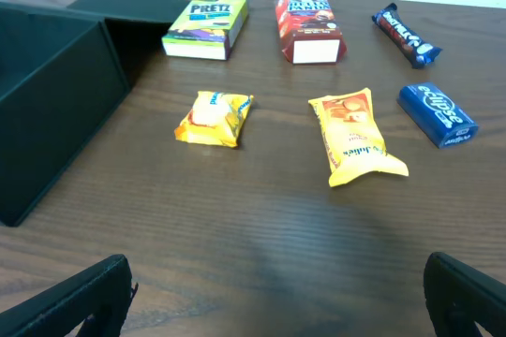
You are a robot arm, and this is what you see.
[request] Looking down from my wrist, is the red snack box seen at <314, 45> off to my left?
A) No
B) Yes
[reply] A
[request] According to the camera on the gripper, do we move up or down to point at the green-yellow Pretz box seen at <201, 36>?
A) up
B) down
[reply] A
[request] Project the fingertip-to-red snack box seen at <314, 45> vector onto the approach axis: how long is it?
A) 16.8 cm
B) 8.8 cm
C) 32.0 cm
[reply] C
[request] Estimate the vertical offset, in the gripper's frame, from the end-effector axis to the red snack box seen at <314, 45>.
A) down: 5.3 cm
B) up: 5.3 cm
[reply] B
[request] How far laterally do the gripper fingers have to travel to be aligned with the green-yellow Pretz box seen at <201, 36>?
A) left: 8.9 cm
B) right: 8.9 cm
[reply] A
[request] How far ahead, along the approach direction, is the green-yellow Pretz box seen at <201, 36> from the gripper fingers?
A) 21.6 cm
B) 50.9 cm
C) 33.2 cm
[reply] C
